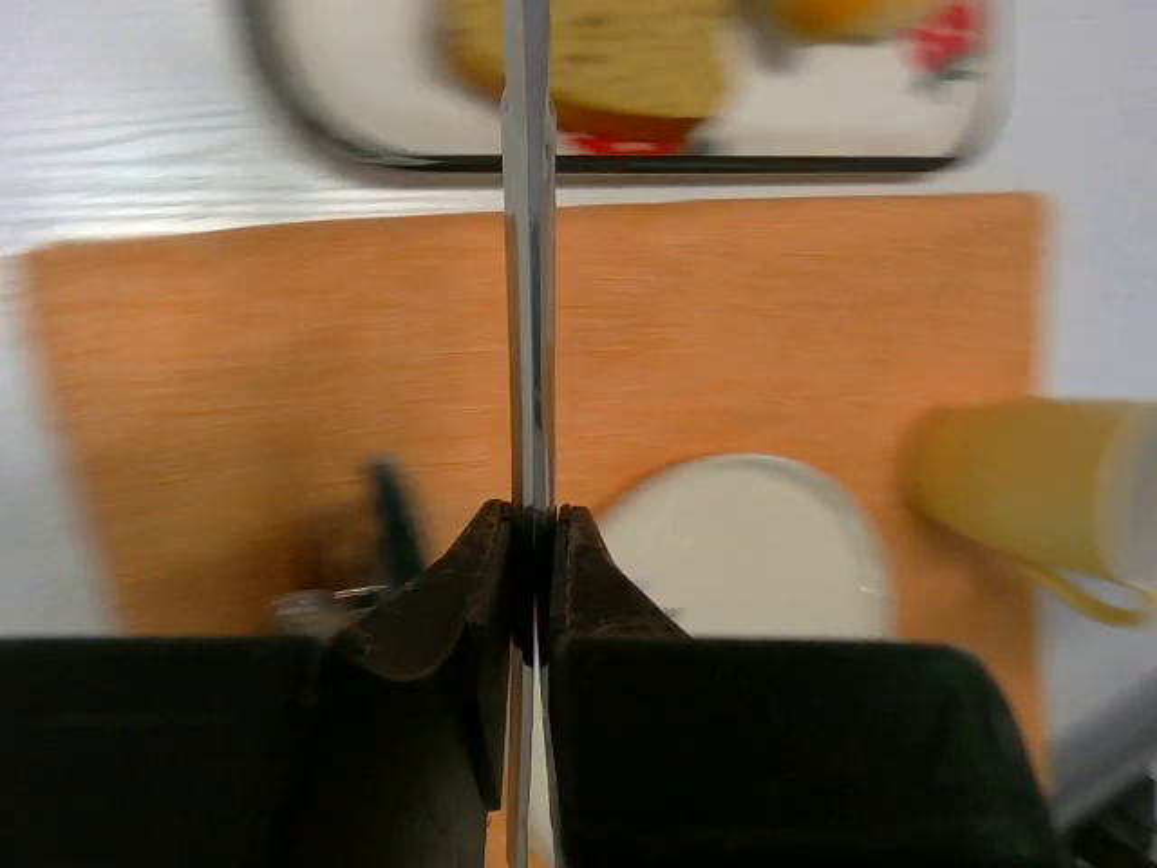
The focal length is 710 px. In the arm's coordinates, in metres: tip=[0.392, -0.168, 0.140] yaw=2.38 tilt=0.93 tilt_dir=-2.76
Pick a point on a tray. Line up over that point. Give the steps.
Tray: at (355, 71)
Going straight down, the gripper lands at: (394, 469)
Offset right in the image ≈ -0.013 m
Offset up in the image ≈ 0.134 m
Image right, in the arm's axes = (cos(yaw), sin(yaw)) = (cos(2.38), sin(2.38)) = (-0.724, 0.690)
Image up, in the arm's axes = (-sin(yaw), cos(yaw)) = (-0.690, -0.724)
Move = offset right × image right + offset up × image up = -0.013 × (-0.724, 0.690) + 0.134 × (-0.690, -0.724) = (-0.083, -0.106) m
New position = tip + move = (0.392, -0.168) + (-0.083, -0.106) = (0.309, -0.274) m
Distance to move = √((-0.083)² + (-0.106)²) = 0.135 m
Already lined up (within 0.02 m)? 0.135 ≥ 0.02, so no
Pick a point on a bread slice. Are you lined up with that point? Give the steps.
Bread slice: at (637, 64)
Going straight down, the gripper lands at: (394, 469)
Offset right in the image ≈ 0.083 m
Offset up in the image ≈ 0.147 m
Image right, in the arm's axes = (cos(yaw), sin(yaw)) = (cos(2.38), sin(2.38)) = (-0.724, 0.690)
Image up, in the arm's axes = (-sin(yaw), cos(yaw)) = (-0.690, -0.724)
Move = offset right × image right + offset up × image up = 0.083 × (-0.724, 0.690) + 0.147 × (-0.690, -0.724) = (-0.162, -0.049) m
New position = tip + move = (0.392, -0.168) + (-0.162, -0.049) = (0.230, -0.217) m
Distance to move = √((-0.162)² + (-0.049)²) = 0.169 m
Lined up (within 0.02 m)? 0.169 ≥ 0.02, so no
